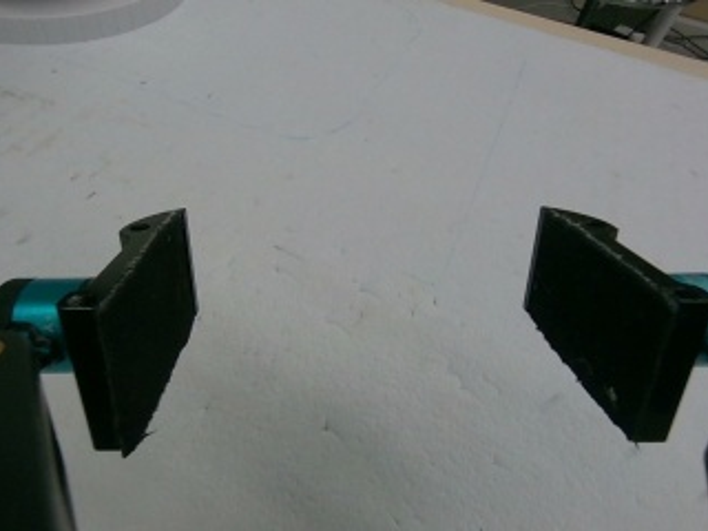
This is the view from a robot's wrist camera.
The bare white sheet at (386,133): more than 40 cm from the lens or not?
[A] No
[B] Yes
[A]
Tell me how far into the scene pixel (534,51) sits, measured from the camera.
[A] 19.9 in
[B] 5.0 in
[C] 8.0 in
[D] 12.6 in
[D]
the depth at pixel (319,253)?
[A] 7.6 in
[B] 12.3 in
[A]
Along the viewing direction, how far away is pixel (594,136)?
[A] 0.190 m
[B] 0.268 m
[B]
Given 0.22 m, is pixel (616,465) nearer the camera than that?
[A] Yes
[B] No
[A]
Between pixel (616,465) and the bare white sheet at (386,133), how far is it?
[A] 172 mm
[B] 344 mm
[A]
